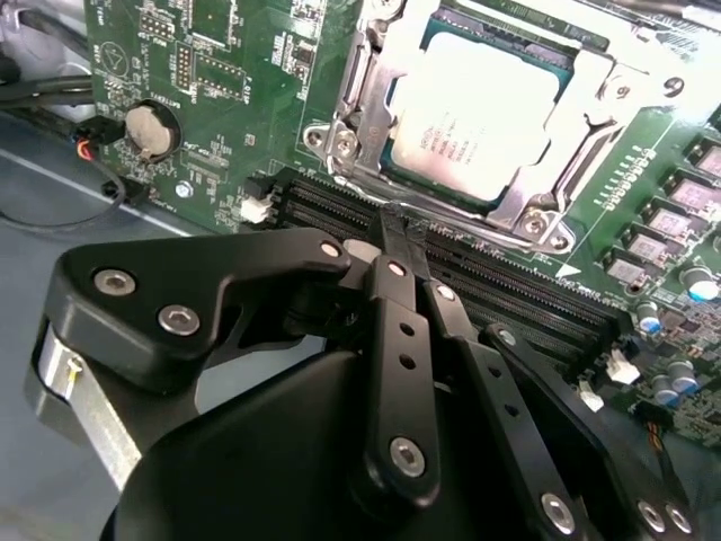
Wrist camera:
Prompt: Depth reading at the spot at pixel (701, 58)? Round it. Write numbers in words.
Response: eleven centimetres

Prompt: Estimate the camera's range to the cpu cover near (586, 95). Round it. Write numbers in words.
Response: twelve centimetres

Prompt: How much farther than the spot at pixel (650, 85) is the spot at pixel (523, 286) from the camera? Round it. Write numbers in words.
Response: five centimetres

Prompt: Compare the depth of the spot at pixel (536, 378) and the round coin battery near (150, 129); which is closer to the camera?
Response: the spot at pixel (536, 378)

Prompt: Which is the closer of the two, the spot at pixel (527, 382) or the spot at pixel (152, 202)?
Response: the spot at pixel (527, 382)

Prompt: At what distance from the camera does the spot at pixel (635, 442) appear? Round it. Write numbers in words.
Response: eighteen centimetres

